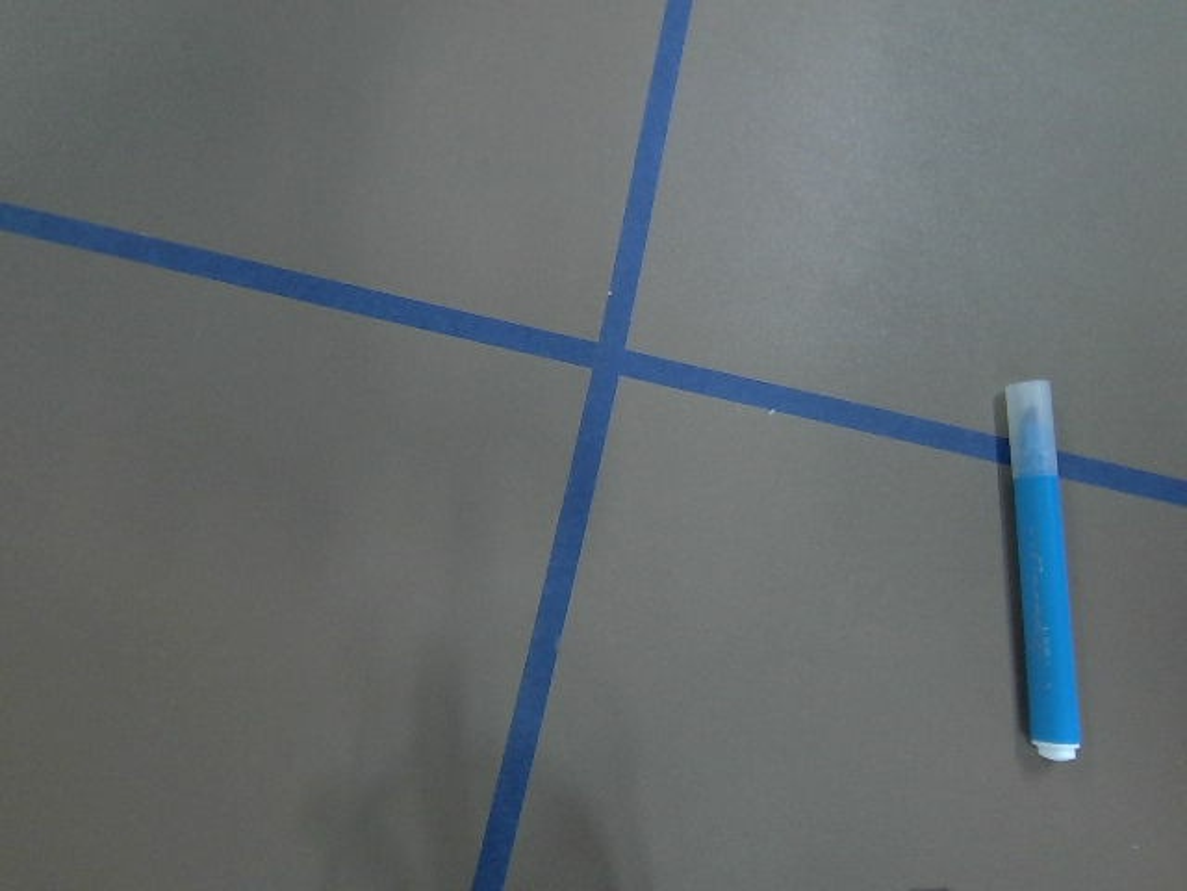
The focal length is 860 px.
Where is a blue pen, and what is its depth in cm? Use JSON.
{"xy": [1052, 691], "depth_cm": 29.5}
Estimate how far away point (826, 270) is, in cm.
32.9
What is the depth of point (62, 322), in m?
0.300
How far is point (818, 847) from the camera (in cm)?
29.1
